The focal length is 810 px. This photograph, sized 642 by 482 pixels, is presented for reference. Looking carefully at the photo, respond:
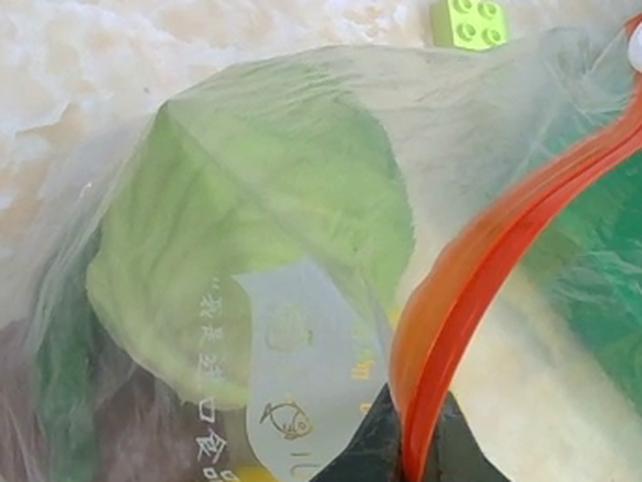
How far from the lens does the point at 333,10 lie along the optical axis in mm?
425

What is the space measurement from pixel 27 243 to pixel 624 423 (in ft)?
1.011

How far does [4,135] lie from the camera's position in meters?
0.340

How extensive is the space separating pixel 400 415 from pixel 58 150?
264 mm

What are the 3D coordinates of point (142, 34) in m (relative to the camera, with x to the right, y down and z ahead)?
(-0.078, -0.091, 0.378)

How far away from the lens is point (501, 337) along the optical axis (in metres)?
0.404

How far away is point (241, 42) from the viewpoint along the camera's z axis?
0.397 m

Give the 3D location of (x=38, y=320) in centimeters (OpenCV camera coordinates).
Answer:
(-10.4, 3.0, 31.3)

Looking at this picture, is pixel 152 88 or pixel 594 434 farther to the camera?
pixel 594 434

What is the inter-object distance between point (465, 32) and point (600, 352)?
184 mm

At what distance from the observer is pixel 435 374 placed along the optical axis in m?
0.106

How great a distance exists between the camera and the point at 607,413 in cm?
41.6

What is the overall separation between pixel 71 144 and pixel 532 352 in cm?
24.0

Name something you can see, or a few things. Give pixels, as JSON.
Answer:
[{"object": "green leafy ball", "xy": [247, 221]}, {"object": "orange-red zipper strip", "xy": [488, 258]}]

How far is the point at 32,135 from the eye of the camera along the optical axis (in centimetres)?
34.4

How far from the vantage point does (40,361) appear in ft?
0.992
